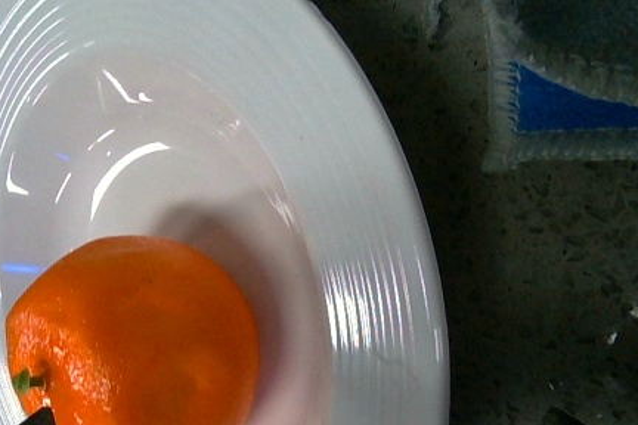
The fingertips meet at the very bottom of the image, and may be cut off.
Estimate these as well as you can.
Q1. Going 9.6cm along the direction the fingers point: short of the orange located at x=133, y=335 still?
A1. No.

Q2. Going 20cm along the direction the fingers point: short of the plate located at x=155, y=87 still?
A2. No.

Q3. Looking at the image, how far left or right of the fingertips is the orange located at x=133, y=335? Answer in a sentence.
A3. The left-right offset of the orange located at x=133, y=335 with respect to the end effector is 3.3cm left.

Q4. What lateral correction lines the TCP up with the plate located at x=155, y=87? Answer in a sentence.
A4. The left-right offset of the plate located at x=155, y=87 with respect to the end effector is 3.2cm left.

